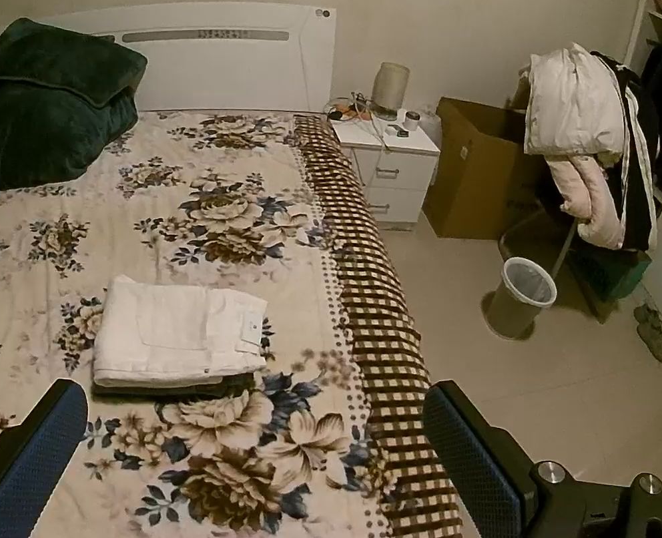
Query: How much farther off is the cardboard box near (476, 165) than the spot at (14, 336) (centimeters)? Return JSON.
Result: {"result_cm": 106}
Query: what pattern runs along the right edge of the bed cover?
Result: it has a brown and cream checkered pattern.
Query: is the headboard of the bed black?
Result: no, it's white
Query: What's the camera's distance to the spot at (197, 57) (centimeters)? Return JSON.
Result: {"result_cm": 144}
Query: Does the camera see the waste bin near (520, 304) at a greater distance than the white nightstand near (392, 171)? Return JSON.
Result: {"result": false}
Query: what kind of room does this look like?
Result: it looks like a bedroom with a pale, shiny floor.
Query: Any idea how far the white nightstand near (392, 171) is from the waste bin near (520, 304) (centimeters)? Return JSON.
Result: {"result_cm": 75}
